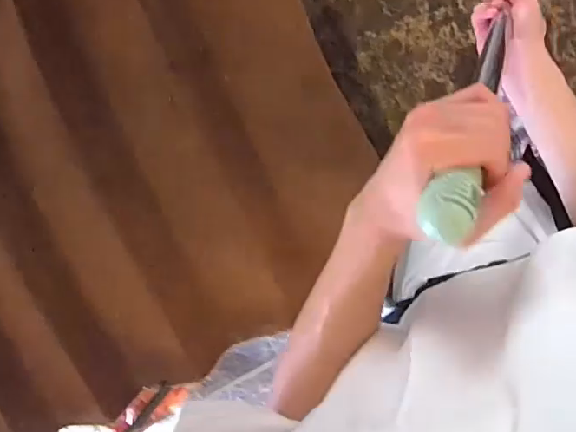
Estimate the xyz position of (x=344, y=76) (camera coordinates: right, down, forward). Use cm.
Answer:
(15.4, -38.4, 142.8)

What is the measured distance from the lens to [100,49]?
1.17 meters

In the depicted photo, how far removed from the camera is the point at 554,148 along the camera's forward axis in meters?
0.44

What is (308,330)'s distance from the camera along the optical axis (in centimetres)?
41.3

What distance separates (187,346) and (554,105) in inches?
48.26

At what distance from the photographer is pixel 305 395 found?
0.42 meters

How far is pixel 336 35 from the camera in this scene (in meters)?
1.36

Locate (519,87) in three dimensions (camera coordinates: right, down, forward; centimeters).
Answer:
(22.5, -12.1, 47.5)

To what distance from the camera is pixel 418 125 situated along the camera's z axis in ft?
1.02

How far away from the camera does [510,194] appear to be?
311 mm

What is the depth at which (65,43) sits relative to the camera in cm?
117.6

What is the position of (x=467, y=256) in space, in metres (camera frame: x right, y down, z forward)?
(0.165, 0.041, 0.478)

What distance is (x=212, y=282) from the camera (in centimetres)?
133.8
